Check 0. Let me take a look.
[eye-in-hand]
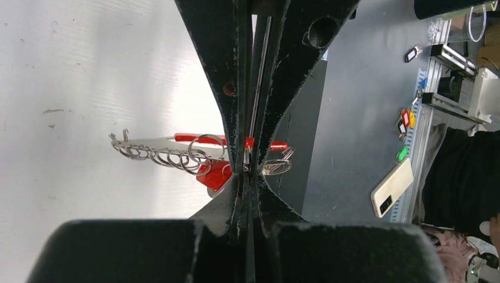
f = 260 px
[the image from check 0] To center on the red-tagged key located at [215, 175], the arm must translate left.
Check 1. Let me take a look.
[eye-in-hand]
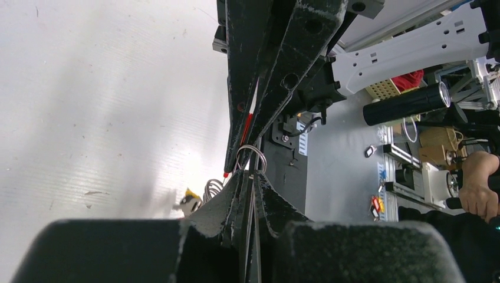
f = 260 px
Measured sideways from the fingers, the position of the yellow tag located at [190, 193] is 9.4 centimetres to the left.
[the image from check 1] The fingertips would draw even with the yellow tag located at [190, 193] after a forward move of 10.7 centimetres.
